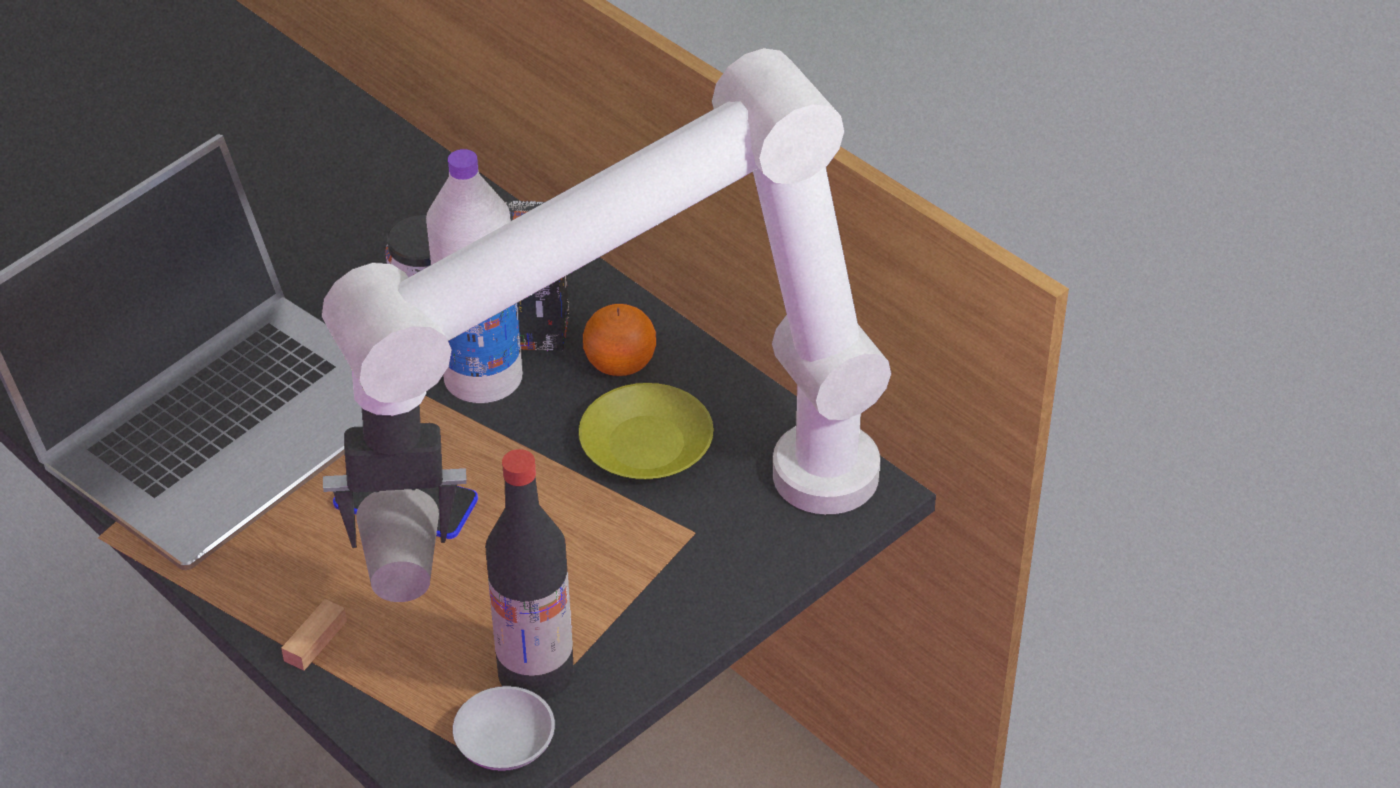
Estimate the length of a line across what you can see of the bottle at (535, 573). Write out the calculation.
Real size ≈ 7.4 cm
Opposite edges: (488, 577), (567, 571)
Apparent size = sqrt((567 - 488)^2 + (577 - 571)^2) = 79 px
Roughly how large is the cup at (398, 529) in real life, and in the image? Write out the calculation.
Real size ≈ 10.8 cm
Opposite edges: (396, 490), (402, 601)
Apparent size = sqrt((402 - 396)^2 + (601 - 490)^2) = 111 px
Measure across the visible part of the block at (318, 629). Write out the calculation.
Real size ≈ 7.8 cm
Opposite edges: (289, 663), (339, 606)
Apparent size = sqrt((339 - 289)^2 + (663 - 606)^2) = 76 px
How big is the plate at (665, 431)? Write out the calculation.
Real size ≈ 14.4 cm
Opposite edges: (579, 431), (712, 431)
Apparent size = 712 - 579 = 133 px
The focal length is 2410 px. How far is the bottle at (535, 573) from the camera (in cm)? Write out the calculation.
Depth = focal length * real size / apparent size = 2410 * 7.4 / 79 = 225.7 cm
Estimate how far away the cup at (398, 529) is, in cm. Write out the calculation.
Depth = focal length * real size / apparent size = 2410 * 10.8 / 111 = 234.5 cm
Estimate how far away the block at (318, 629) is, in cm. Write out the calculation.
Depth = focal length * real size / apparent size = 2410 * 7.8 / 76 = 247.3 cm
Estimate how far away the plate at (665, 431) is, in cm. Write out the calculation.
Depth = focal length * real size / apparent size = 2410 * 14.4 / 133 = 260.9 cm
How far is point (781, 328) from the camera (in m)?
2.460
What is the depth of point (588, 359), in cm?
268.3
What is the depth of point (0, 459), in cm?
378.7
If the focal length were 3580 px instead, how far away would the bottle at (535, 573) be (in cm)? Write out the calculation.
Depth = focal length * real size / apparent size = 3580 * 7.4 / 79 = 335.3 cm
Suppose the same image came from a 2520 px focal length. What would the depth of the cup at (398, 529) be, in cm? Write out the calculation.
Depth = focal length * real size / apparent size = 2520 * 10.8 / 111 = 245.2 cm
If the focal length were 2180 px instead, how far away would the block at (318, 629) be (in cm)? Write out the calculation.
Depth = focal length * real size / apparent size = 2180 * 7.8 / 76 = 223.7 cm
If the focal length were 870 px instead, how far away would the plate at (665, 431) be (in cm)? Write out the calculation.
Depth = focal length * real size / apparent size = 870 * 14.4 / 133 = 94.2 cm
